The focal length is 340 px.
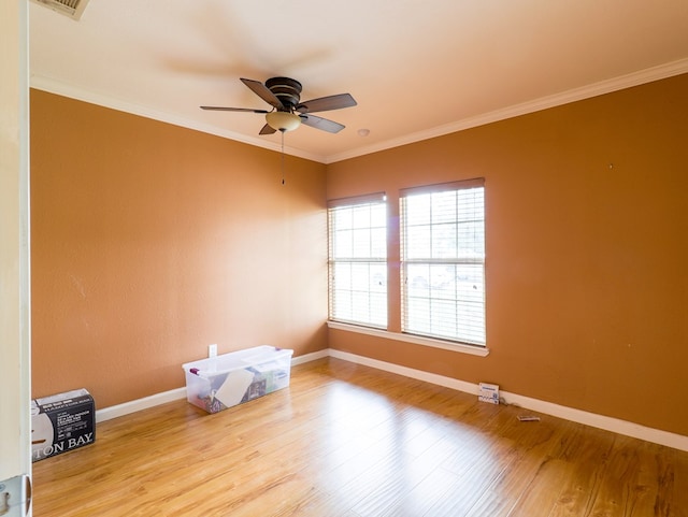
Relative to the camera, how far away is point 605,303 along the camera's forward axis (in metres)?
2.74

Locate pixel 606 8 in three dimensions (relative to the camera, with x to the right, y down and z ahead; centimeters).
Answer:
(144, -137, 189)

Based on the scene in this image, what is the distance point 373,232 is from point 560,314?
7.12 ft

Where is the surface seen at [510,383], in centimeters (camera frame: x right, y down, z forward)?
(154, 116, 320)

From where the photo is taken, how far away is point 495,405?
3.17 metres

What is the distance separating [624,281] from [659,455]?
121 centimetres

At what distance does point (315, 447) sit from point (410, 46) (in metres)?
2.84

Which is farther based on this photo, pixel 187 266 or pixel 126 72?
pixel 187 266

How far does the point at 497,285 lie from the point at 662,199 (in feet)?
4.42

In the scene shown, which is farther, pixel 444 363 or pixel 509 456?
pixel 444 363

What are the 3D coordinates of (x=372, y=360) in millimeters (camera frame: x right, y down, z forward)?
(354, 1268, 4273)

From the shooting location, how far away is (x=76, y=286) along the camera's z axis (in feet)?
9.11

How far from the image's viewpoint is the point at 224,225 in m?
3.68

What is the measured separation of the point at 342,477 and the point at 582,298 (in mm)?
2339

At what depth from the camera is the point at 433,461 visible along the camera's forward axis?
7.64 feet

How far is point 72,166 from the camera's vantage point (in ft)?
9.04

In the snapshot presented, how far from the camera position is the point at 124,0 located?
72.0 inches

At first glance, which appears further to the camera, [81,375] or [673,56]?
[81,375]

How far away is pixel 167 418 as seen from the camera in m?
2.96

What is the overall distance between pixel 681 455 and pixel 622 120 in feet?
7.97

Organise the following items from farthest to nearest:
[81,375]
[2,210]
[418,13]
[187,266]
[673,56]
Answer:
[187,266] > [81,375] > [673,56] > [418,13] > [2,210]

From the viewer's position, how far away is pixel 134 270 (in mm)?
3074

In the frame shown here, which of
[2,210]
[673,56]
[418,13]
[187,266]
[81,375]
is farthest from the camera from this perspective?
[187,266]
